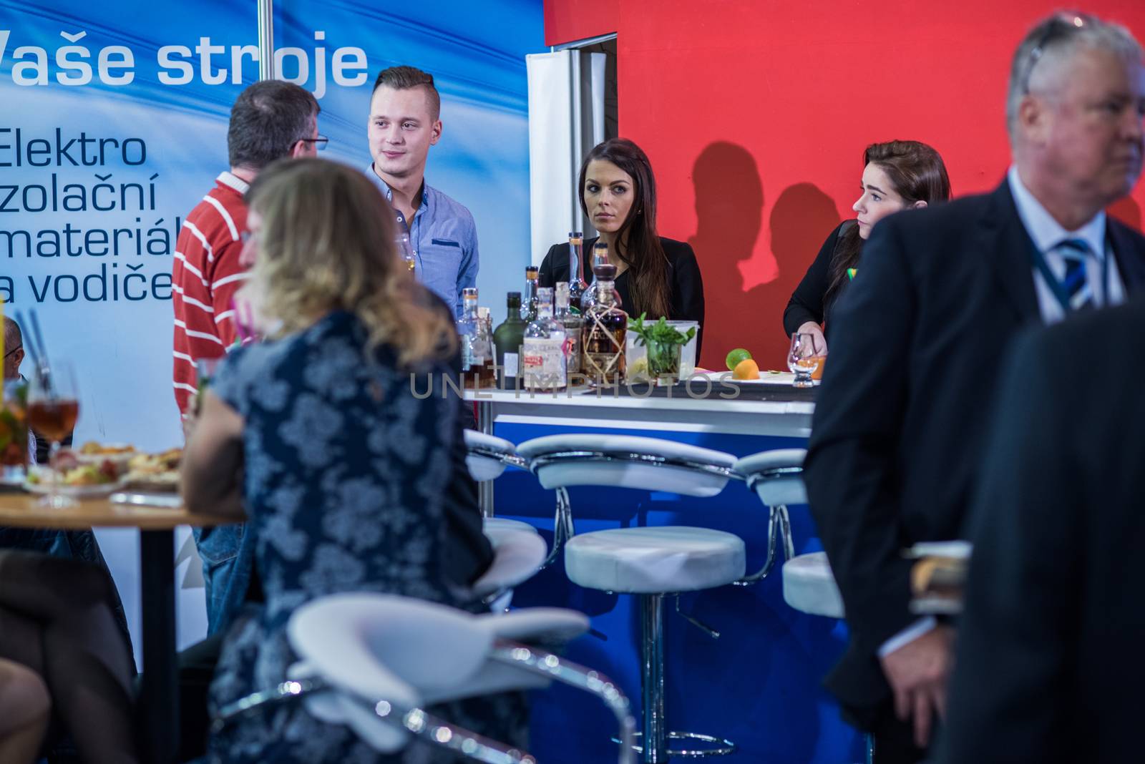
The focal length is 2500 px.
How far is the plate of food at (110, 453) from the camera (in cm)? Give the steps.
Edge pixels: (74, 448), (135, 455)
True span ≈ 11.6 cm
Apparent span = √((135 - 74)² + (455 - 448)²) = 61 px
Distance = focal length · true span / apparent span = 2500 · 11.6 / 61 = 475.4 cm
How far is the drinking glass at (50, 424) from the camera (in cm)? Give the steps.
Edge pixels: (45, 360), (45, 506)
True span ≈ 26.5 cm
Apparent span = 506 - 360 = 146 px
Distance = focal length · true span / apparent span = 2500 · 26.5 / 146 = 453.8 cm
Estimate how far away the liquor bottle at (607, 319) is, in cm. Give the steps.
Edge pixels: (605, 263), (601, 390)
True span ≈ 32.7 cm
Apparent span = √((605 - 601)² + (390 - 263)²) = 127 px
Distance = focal length · true span / apparent span = 2500 · 32.7 / 127 = 643.7 cm
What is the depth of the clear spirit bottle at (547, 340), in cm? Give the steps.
Edge pixels: (542, 288), (545, 392)
True span ≈ 26.4 cm
Apparent span = √((545 - 542)² + (392 - 288)²) = 104 px
Distance = focal length · true span / apparent span = 2500 · 26.4 / 104 = 634.6 cm
